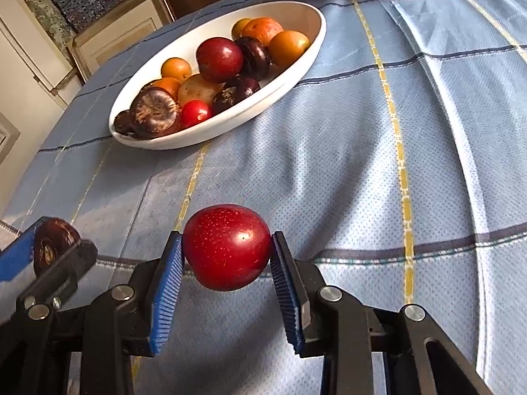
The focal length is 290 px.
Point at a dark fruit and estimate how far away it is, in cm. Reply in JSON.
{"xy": [154, 109], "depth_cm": 22.0}
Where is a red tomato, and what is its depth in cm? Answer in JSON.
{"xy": [196, 111], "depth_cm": 23.1}
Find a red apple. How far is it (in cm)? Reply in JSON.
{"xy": [219, 56], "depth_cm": 22.5}
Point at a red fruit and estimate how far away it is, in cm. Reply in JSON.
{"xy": [227, 241], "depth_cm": 10.9}
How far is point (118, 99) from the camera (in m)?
0.34
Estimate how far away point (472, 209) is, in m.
0.11
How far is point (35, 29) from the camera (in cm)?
115.6
